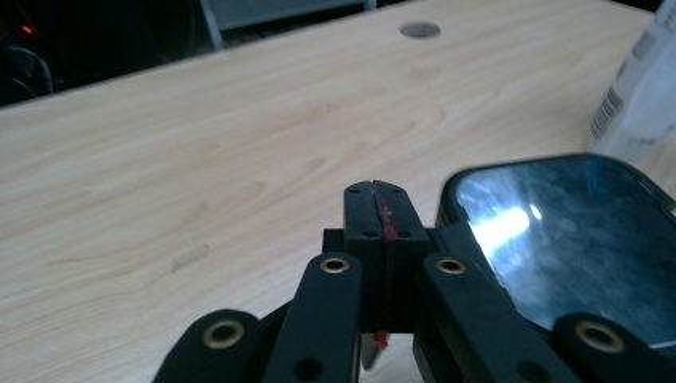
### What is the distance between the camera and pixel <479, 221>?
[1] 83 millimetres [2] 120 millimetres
2

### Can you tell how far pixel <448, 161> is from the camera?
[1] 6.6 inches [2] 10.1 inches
2

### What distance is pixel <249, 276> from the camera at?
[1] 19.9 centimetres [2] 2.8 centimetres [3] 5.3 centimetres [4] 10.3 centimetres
1

